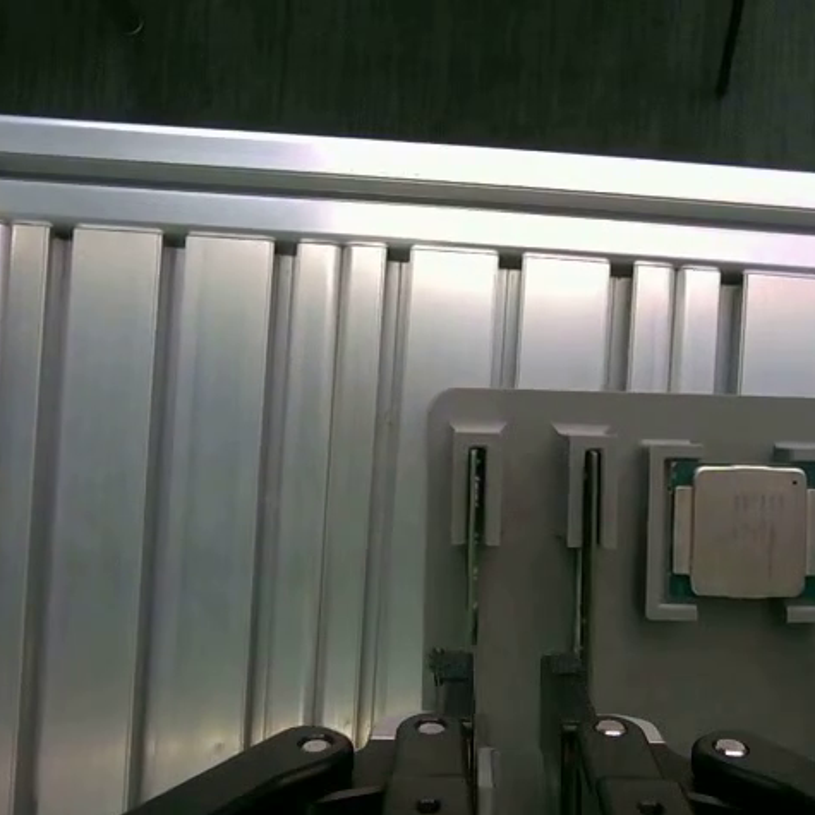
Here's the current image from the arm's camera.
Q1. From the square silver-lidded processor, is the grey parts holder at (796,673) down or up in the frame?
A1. down

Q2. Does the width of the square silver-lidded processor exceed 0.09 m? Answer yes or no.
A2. no

